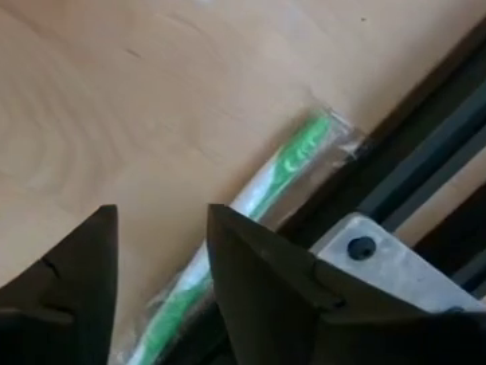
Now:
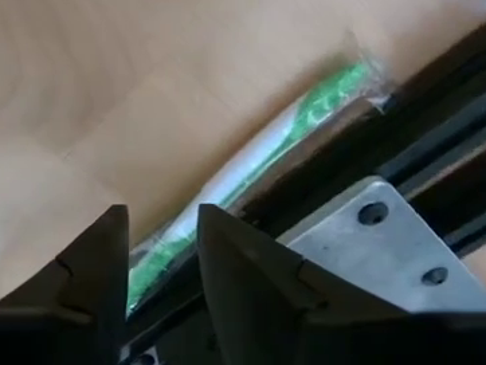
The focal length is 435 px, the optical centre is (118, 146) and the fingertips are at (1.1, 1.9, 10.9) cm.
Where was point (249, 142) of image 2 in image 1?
[241, 192]
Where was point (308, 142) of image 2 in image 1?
[292, 189]
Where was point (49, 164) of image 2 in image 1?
[66, 221]
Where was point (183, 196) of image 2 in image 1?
[189, 246]
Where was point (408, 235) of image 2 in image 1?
[407, 271]
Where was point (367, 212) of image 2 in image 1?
[354, 247]
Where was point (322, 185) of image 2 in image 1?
[311, 227]
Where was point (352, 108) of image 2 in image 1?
[326, 155]
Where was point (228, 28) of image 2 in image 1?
[206, 98]
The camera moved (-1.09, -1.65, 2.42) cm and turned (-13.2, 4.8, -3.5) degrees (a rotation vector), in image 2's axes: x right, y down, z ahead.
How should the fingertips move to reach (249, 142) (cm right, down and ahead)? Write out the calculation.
In image 1: (241, 192)
Lens distortion: small
Corrected for the turn = (241, 192) rotated by (13.2, -4.8, 3.5) degrees = (202, 98)
Parallax in x = 202 - 249 = -47 px
Pixels from centre = 202 - 118 = 84 px
Depth = (focal length * move right - pixels from centre * move ahead) / parallax = (435 * (-1.09) - 84 * 2.42) / (-47) = (-474.15 - 203.28) / (-47) = -677.43 / (-47) = 14.4 cm
Right of the camera = (x - centre x) * depth / focal length = (249 - 118) * 14.4 / 435 = 4.3 cm
Down from the camera = (y - centre y) * depth / focal length = (142 - 146) * 14.4 / 435 = -0.1 cm
From the fingertips = (right, down, depth) - fingertips = (4.3, -0.1, 14.4) - (1.1, 1.9, 10.9) = (3.2, -2.0, 3.5) cm
If I closed now, would that point be between the fingertips? no
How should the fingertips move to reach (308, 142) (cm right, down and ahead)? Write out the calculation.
In image 1: (292, 189)
Lens distortion: small
Corrected for the turn = (292, 189) rotated by (13.2, -4.8, 3.5) degrees = (251, 98)
Parallax in x = 251 - 308 = -57 px
Pixels from centre = 251 - 118 = 133 px
Depth = (focal length * move right - pixels from centre * move ahead) / parallax = (435 * (-1.09) - 133 * 2.42) / (-57) = (-474.15 - 321.86) / (-57) = -796.01 / (-57) = 14.0 cm
Right of the camera = (x - centre x) * depth / focal length = (308 - 118) * 14.0 / 435 = 6.1 cm
Down from the camera = (y - centre y) * depth / focal length = (142 - 146) * 14.0 / 435 = -0.1 cm
From the fingertips = (right, down, depth) - fingertips = (6.1, -0.1, 14.0) - (1.1, 1.9, 10.9) = (5.0, -2.0, 3.1) cm
If I closed now, would that point be between the fingertips? no
